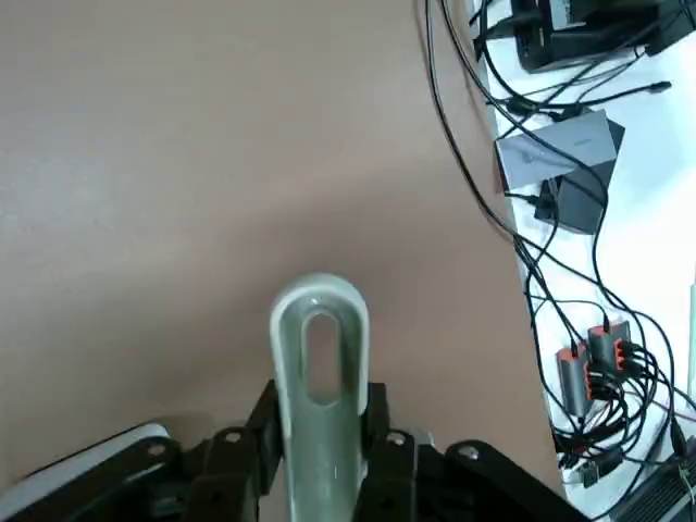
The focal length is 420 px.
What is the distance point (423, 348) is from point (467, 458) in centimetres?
42.8

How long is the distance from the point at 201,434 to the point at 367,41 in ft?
1.47

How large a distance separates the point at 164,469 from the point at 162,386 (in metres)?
0.35

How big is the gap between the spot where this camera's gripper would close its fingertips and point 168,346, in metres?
0.31

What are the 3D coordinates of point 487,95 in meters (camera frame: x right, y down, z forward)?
(0.166, -0.207, 0.505)

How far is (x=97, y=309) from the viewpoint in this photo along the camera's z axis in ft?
1.26

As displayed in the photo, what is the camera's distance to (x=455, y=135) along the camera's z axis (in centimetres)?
49.9

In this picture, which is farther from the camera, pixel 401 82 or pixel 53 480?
pixel 401 82

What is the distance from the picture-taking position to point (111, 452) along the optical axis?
0.37 m

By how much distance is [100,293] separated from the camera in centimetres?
38.4

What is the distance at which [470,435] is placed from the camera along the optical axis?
1.847 feet

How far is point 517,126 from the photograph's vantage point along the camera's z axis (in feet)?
1.66

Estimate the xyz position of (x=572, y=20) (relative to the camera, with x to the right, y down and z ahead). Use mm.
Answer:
(254, -282, 477)

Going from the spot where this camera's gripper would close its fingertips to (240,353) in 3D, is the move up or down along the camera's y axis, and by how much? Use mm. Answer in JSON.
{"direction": "down", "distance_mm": 40}

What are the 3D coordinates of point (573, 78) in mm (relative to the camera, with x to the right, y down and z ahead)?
(290, -244, 542)

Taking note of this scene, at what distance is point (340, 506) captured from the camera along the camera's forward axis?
0.462ft

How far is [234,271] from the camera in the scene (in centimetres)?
42.5

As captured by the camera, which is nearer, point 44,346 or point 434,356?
point 44,346

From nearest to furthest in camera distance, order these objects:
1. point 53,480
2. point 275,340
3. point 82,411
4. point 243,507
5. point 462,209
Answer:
1. point 243,507
2. point 275,340
3. point 53,480
4. point 82,411
5. point 462,209

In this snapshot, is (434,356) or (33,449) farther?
(434,356)

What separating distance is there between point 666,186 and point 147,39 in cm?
72.8

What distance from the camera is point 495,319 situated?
21.80 inches

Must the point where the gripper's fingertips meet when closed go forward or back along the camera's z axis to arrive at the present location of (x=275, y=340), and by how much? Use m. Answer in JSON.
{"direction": "back", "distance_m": 0.031}

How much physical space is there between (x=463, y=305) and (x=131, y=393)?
38.4 centimetres

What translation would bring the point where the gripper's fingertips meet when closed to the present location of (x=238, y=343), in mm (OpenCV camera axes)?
(-106, 28, 279)

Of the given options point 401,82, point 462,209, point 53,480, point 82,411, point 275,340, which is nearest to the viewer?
point 275,340

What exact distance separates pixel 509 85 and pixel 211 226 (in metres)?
0.40
